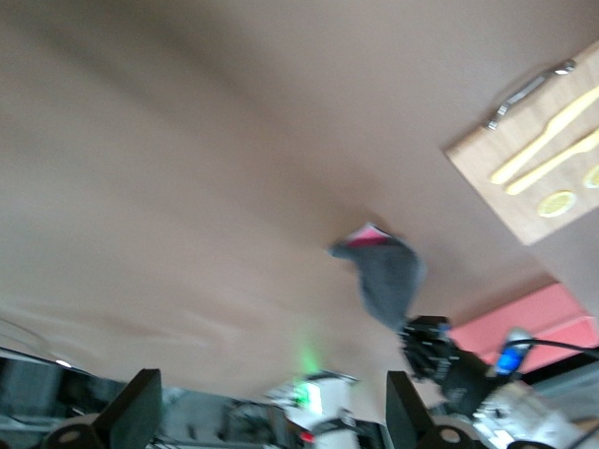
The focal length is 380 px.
Question: is the cloth @ <386, 275> more distant from the lens than point <523, 263>
Answer: no

Question: Would point <12, 107> be more than 0.8 m from the camera in this shot?
Answer: no

Question: How far away from the viewer does point <367, 333> sit, in meters? No need to be exact.
Answer: about 0.93 m

Question: In this picture, how far from the camera is point <207, 345>, in meters? No need to be exact.
Answer: about 0.84 m

